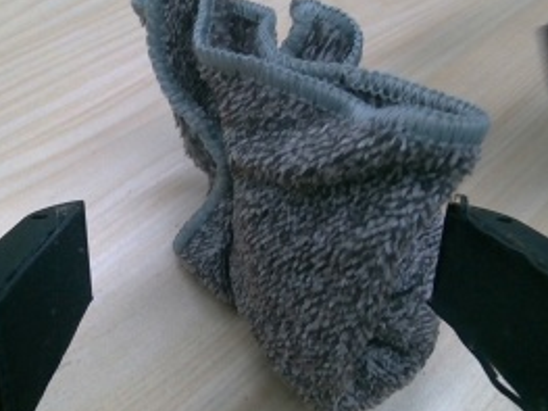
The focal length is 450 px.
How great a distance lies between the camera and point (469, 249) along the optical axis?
0.295ft

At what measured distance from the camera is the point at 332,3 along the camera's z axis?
10.64 inches

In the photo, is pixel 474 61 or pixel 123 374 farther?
pixel 474 61

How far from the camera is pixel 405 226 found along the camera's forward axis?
101mm

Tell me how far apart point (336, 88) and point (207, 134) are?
0.048 m

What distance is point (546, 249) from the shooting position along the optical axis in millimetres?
80

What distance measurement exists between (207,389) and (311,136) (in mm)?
92

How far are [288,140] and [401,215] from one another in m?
0.030

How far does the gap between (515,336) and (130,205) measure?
0.140 meters

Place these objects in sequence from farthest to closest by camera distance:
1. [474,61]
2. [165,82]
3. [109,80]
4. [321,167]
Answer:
1. [474,61]
2. [109,80]
3. [165,82]
4. [321,167]

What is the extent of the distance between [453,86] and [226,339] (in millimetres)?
178

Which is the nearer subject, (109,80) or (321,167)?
(321,167)

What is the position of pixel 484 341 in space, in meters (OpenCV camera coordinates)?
(0.038, 0.025, 0.087)

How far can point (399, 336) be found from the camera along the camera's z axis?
5.15 inches

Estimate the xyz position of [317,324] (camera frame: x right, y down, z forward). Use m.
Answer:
(0.011, 0.031, 0.121)

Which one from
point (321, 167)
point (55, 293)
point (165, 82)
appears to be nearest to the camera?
point (55, 293)

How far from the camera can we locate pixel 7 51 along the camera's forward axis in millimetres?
211

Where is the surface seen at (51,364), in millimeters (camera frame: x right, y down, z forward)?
(-41, 29, 78)

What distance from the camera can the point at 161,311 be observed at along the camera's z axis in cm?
15.7

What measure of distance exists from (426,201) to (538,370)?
1.36 inches

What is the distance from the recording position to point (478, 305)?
8.8 cm

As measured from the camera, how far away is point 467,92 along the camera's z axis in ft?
0.804

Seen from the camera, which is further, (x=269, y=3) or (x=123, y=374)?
(x=269, y=3)
